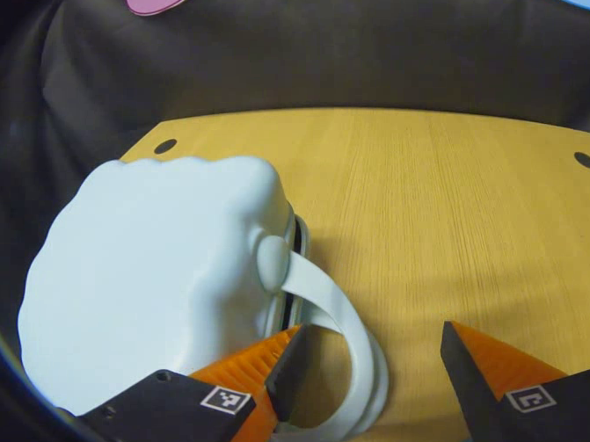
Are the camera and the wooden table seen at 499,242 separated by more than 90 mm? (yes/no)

Yes.

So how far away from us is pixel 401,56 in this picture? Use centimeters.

26 cm.

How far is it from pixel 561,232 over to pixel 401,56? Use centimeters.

28 cm.

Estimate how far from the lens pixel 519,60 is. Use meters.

0.20 m.

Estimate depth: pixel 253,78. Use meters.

0.34 m.

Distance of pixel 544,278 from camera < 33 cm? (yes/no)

Yes.

